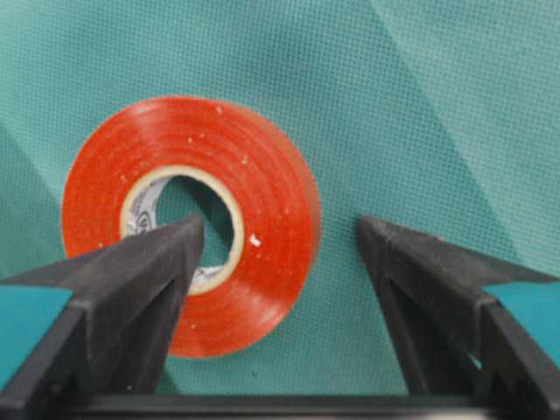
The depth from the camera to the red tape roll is 0.153 m.
